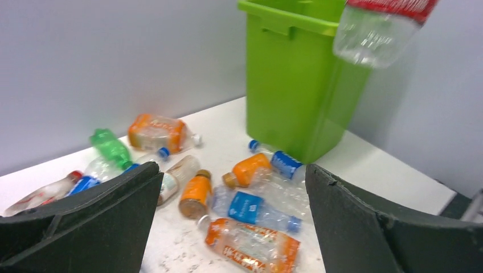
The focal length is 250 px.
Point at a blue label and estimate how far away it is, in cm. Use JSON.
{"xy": [247, 202], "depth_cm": 54.1}
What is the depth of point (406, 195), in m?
0.612
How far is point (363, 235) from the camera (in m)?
0.079
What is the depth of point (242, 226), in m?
0.478
